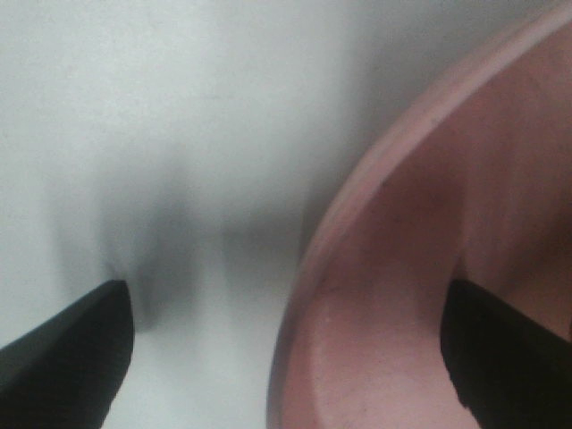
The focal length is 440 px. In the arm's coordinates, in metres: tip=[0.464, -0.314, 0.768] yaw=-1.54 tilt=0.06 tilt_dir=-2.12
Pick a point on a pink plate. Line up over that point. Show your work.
Pink plate: at (429, 224)
Spot straight below the gripper: (287, 312)
Offset right in the image ≈ 0.036 m
Offset up in the image ≈ 0.025 m
Image right, in the arm's axes = (cos(yaw), sin(yaw)) = (cos(-1.54), sin(-1.54)) = (0.031, -1.000)
Image up, in the arm's axes = (-sin(yaw), cos(yaw)) = (1.000, 0.031)
Move = offset right × image right + offset up × image up = 0.036 × (0.031, -1.000) + 0.025 × (1.000, 0.031) = (0.026, -0.035) m
Goal = tip + move = (0.464, -0.314) + (0.026, -0.035) = (0.490, -0.349) m
Length of the move = √(0.026² + (-0.035)²) = 0.044 m
Lined up before the move (within 0.02 m)? 0.044 ≥ 0.02, so no
